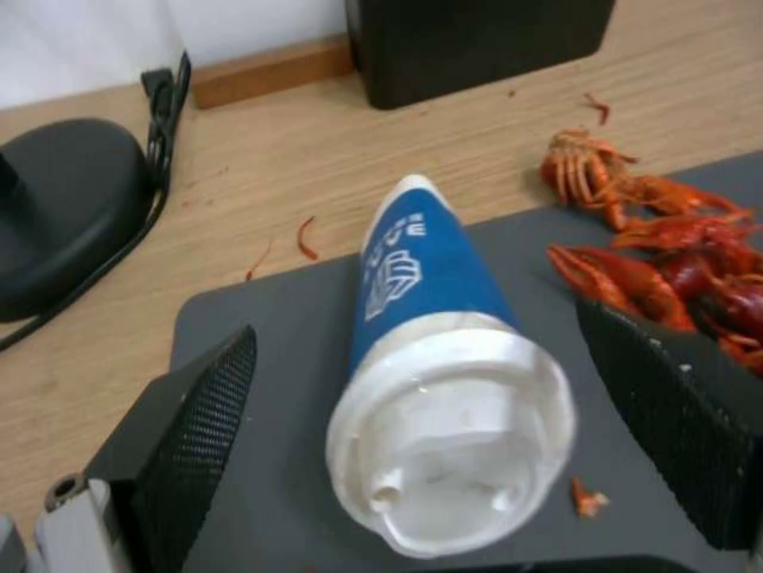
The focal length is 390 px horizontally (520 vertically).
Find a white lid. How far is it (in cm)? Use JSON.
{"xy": [451, 432], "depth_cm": 12.4}
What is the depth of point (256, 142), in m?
0.349
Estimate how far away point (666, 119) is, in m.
0.328
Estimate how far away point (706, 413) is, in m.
0.076
